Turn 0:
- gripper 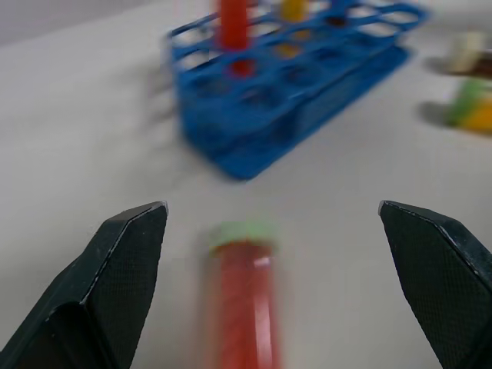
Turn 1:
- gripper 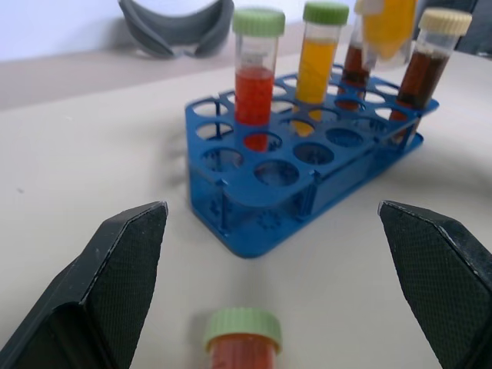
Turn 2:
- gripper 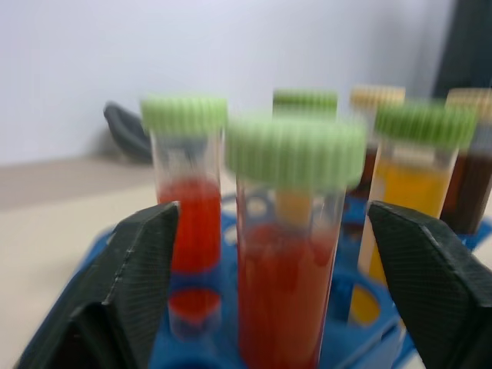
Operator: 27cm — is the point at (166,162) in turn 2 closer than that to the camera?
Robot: yes
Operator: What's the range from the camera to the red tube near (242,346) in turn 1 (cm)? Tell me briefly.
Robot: About 12.8cm.
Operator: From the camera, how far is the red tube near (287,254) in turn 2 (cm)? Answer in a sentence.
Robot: I'd estimate 8.3cm.
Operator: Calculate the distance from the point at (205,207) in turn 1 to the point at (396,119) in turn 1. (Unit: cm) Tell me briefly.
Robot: Looks like 18.9cm.
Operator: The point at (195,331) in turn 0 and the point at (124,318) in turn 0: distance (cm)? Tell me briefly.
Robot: Best guess: 8.9cm.
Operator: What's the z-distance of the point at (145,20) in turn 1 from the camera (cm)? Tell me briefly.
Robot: 50.3cm.
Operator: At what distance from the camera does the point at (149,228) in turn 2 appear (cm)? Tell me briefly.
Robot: Maybe 7.8cm.
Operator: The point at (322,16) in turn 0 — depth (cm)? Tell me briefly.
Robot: Estimated at 26.8cm.
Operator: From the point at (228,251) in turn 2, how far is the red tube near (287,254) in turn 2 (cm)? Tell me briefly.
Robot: Somewhere around 7.8cm.
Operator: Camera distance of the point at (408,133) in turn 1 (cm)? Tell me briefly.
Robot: About 27.5cm from the camera.
